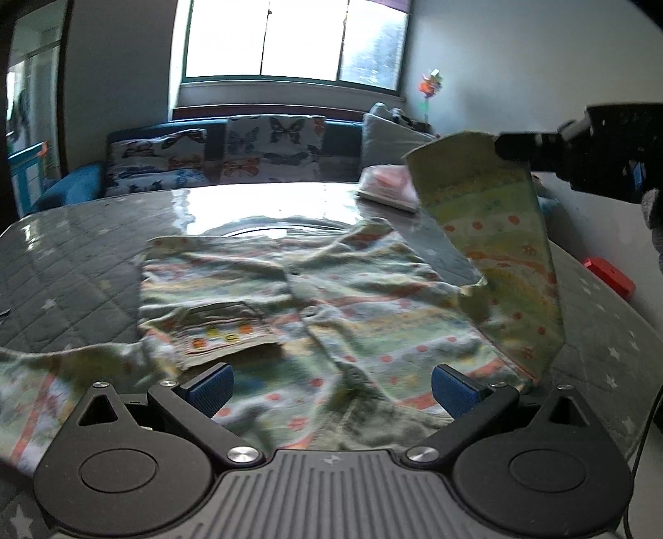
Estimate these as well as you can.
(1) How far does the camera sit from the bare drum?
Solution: This image doesn't seem to have a bare drum in it.
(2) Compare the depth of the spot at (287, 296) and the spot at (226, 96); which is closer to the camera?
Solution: It's the spot at (287, 296).
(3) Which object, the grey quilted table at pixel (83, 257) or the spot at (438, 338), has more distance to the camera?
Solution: Farther: the grey quilted table at pixel (83, 257)
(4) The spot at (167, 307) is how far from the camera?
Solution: Around 245 mm.
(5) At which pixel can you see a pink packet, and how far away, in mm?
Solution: (385, 187), 552 mm
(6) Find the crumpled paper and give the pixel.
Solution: No crumpled paper in view, so I can't say.
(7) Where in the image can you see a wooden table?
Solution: I can't see the wooden table here.
